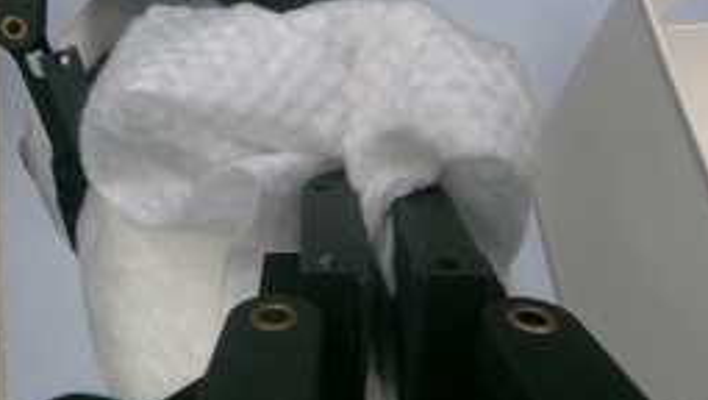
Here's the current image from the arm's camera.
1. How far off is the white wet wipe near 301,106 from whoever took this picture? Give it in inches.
The white wet wipe near 301,106 sits about 3.8in away.
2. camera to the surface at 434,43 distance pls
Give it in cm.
It's 9.6cm away.
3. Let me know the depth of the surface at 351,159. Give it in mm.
About 100mm.
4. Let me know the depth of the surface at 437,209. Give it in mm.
That's 92mm.
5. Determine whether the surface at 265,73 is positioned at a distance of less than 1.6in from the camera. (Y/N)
N
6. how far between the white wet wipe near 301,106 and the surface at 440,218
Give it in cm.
Straight line: 2.8cm.
